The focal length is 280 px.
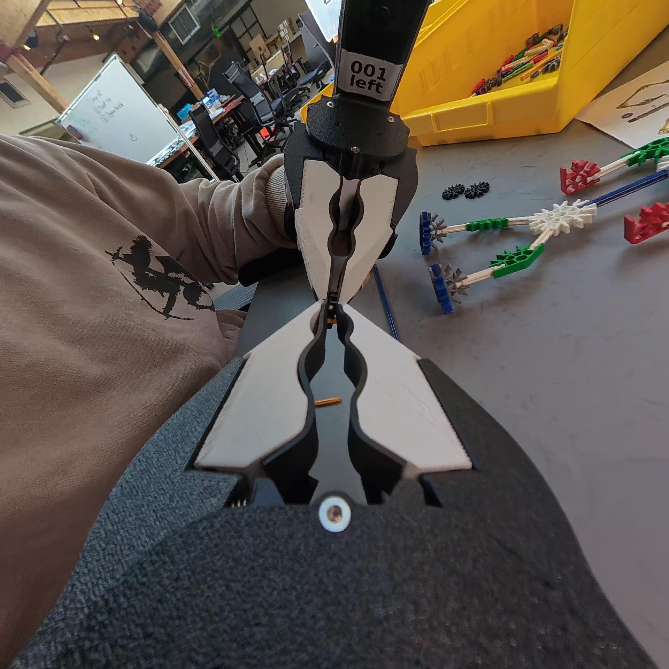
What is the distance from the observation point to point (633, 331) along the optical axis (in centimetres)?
15.0

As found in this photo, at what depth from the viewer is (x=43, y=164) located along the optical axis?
27.6 cm

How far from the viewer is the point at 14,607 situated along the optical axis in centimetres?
19.4

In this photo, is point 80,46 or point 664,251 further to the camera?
point 80,46

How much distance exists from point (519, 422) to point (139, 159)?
12.112 ft

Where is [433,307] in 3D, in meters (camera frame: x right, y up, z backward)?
(0.080, 0.022, -0.228)

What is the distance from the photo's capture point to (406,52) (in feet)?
0.542

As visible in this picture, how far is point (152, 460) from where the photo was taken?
0.065m

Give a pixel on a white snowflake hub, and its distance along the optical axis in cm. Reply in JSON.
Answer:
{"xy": [563, 217], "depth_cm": 19.9}

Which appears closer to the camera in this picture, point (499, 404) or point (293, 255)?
point (499, 404)

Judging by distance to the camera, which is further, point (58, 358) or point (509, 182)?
point (509, 182)

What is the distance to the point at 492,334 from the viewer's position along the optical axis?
0.189 meters

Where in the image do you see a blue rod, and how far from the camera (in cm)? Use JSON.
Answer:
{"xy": [385, 304], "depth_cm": 25.1}

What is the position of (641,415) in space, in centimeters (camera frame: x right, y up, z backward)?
(14.2, -3.7, -12.9)

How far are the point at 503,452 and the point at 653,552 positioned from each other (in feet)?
0.340

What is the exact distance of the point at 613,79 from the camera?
0.942 ft

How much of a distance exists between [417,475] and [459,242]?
246 millimetres

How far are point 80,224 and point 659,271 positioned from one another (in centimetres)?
46.7

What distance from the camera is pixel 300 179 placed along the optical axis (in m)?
0.179

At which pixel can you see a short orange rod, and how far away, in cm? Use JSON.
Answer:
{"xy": [327, 401], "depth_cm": 22.0}
